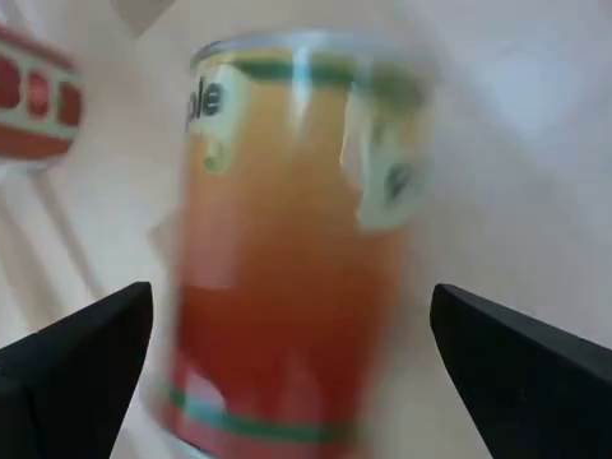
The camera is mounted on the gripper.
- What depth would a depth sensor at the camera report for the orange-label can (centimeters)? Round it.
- Looks like 8 centimetres.
